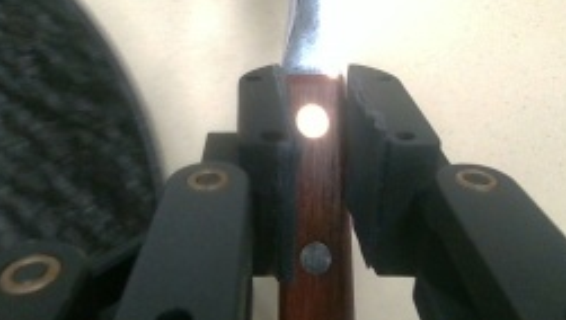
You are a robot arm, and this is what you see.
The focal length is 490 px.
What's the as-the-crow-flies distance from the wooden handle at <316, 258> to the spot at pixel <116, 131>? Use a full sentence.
The distance separating the wooden handle at <316, 258> and the spot at pixel <116, 131> is roughly 2.3 in.

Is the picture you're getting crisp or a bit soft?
It's a bit soft, with blurry detail throughout.

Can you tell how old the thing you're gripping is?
No, I can't tell its age from a photo.

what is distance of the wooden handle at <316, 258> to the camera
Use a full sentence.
The wooden handle at <316, 258> appears at a camera distance of 3.8 in.

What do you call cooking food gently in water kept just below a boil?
Simmering or poaching

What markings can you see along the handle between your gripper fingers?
It has round, shiny metal rivets set into it.

